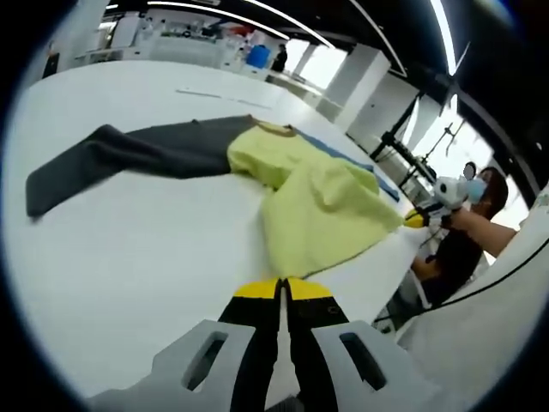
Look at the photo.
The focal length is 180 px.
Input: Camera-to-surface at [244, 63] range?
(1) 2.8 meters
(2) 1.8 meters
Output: 2
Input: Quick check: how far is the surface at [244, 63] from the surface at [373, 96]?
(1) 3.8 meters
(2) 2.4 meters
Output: 1
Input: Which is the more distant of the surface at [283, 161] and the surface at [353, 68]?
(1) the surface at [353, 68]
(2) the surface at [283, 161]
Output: 1
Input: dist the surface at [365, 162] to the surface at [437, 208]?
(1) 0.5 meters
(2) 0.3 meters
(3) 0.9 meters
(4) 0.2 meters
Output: 2
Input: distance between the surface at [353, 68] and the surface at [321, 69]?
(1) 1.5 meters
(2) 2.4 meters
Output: 1
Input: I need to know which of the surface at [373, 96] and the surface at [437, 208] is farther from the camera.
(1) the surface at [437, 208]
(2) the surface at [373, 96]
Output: 2
